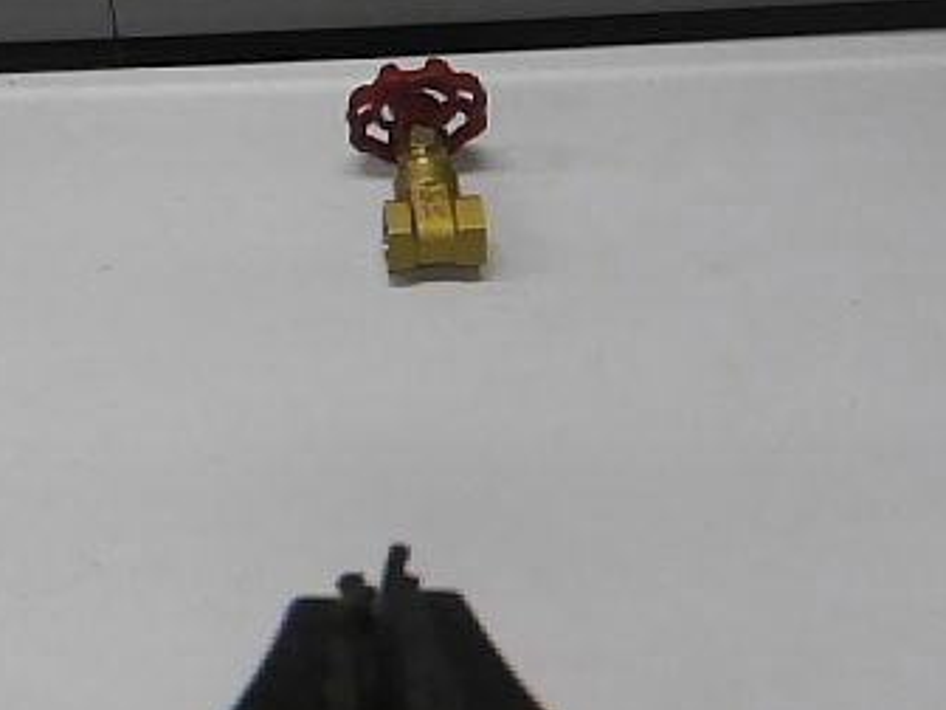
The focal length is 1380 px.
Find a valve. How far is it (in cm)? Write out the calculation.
Location: (412, 119)
Edges: (416, 69), (416, 271)
Size in pixels = 271 − 69 = 202 px
Physical size ≈ 7.2 cm
Distance from the camera = focal length × physical size ÷ size in pixels = 1380 × 7.2 ÷ 202 = 49.2 cm
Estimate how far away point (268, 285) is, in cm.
47.6
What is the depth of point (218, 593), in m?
0.39
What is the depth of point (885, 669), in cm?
37.6
